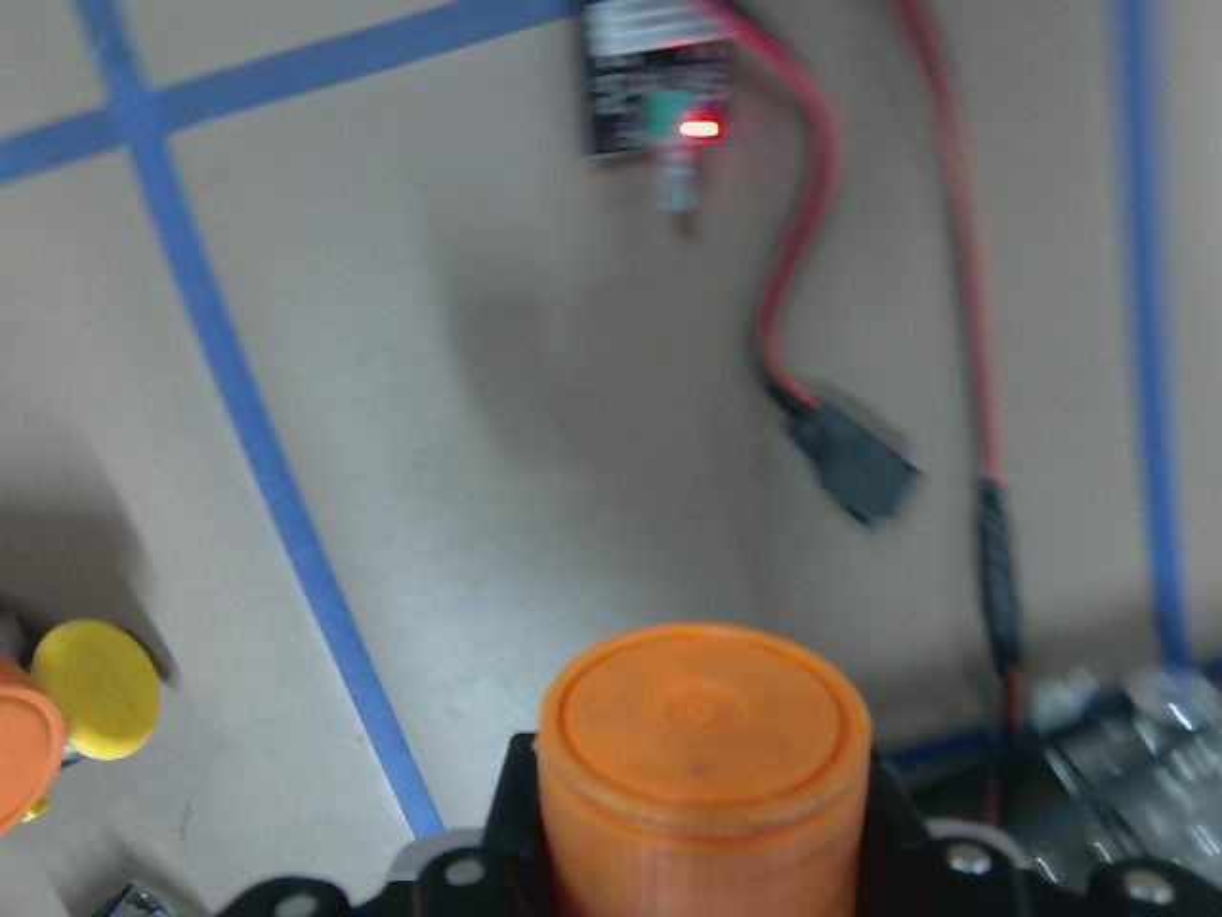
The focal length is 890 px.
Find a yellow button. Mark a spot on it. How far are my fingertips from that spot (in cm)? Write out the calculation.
Where the fingertips would meet: at (684, 779), depth ≈ 16.0 cm
Yellow button: at (90, 667), depth ≈ 23.2 cm
Ahead = object depth - fingertip depth = 23.2 - 16.0 = 7.2 cm
Right of the fingertips ≈ -15.0 cm
Down from the fingertips ≈ -0.4 cm
Total distance = sqrt(ahead^2 + right^2 + down^2) = sqrt(7.2^2 + (-15.0)^2 + (-0.4)^2) = 16.6 cm
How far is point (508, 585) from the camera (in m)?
0.255
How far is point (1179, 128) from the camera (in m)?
0.228
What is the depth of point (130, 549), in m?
0.245
